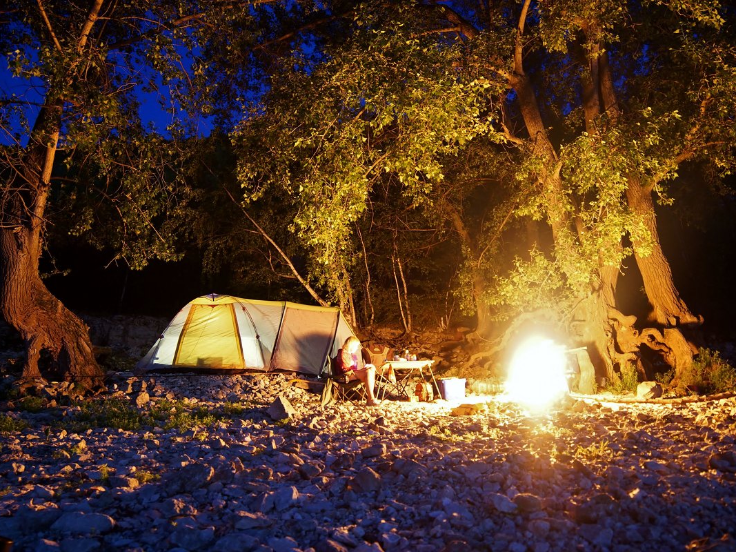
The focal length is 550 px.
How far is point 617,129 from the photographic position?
26.5 feet

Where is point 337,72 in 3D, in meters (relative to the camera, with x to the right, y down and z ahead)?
(-0.42, -2.84, 7.71)

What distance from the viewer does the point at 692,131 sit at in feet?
29.3

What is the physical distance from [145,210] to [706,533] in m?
8.74

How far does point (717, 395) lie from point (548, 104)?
25.8ft

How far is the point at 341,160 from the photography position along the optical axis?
749 centimetres

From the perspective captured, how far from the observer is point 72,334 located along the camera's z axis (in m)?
8.69

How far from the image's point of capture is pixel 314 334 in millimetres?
11950

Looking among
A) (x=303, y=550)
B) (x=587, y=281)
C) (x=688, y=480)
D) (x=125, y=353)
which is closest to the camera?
(x=303, y=550)

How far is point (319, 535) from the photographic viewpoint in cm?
335

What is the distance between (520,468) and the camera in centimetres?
446

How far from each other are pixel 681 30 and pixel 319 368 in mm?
9083

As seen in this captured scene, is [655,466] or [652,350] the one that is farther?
[652,350]

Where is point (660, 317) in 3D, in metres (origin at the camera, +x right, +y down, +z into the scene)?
(5.35, 0.75, 10.09)

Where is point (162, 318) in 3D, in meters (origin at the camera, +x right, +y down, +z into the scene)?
(-7.22, 1.49, 19.47)

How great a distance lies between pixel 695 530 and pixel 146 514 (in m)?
3.36

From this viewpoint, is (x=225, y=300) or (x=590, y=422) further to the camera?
(x=225, y=300)

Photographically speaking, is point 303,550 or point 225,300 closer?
point 303,550

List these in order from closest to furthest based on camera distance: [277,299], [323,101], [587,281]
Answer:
[323,101] < [587,281] < [277,299]

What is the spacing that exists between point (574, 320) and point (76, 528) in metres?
9.20

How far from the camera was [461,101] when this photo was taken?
24.3ft

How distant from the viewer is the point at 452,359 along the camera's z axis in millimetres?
14334

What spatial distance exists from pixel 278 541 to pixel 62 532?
1273 millimetres
